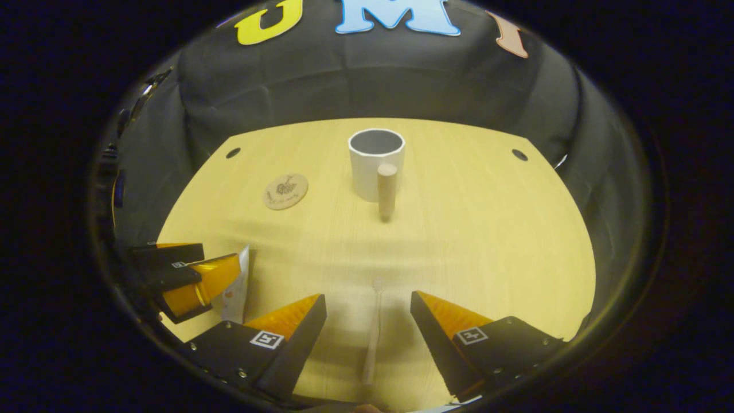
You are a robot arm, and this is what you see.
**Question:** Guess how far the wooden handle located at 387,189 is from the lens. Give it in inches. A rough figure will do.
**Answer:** The wooden handle located at 387,189 sits about 9 in away.

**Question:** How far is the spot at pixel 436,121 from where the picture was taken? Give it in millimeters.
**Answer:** It's about 485 mm away.

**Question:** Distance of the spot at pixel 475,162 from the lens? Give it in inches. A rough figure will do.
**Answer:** It's about 14 in away.

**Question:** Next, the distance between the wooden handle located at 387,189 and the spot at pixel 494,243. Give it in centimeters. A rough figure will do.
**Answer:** 20 cm or so.

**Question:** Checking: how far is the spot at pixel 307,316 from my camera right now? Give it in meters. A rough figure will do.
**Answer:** Maybe 0.10 m.

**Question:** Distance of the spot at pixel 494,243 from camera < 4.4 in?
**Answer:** no

